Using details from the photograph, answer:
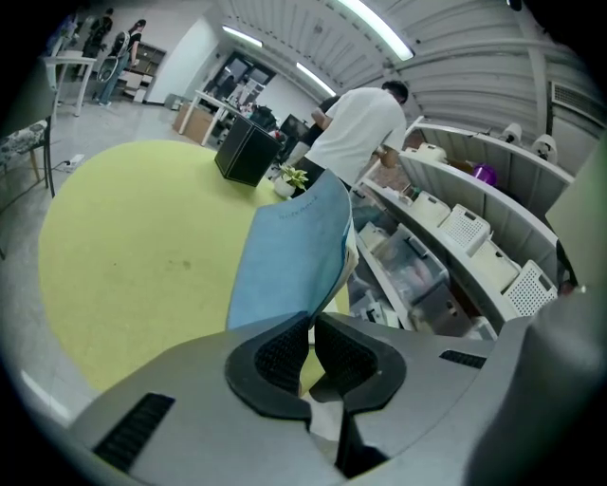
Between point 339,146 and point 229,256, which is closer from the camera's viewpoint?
point 229,256

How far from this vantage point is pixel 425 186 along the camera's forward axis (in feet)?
3.81

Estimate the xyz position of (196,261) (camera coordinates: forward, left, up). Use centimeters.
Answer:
(11.8, 10.7, -1.9)

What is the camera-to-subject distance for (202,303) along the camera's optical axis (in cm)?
9.9

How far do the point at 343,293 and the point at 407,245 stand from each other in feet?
2.29

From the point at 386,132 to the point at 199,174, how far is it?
97.5 centimetres

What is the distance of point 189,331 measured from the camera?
77 mm

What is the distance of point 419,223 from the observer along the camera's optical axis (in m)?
0.75

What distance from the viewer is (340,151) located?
2.451 feet

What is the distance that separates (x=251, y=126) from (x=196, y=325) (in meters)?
0.29

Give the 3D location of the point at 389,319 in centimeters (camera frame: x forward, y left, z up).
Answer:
(66.3, -44.1, -42.1)

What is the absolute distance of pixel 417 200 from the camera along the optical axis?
810 mm

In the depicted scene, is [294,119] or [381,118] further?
[294,119]

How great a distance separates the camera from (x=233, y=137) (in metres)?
0.23

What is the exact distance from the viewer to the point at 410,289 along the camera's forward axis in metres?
0.71

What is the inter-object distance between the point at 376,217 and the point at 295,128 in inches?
179.12

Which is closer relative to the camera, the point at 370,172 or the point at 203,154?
the point at 203,154

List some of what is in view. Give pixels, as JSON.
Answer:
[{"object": "blue cover", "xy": [289, 250]}]
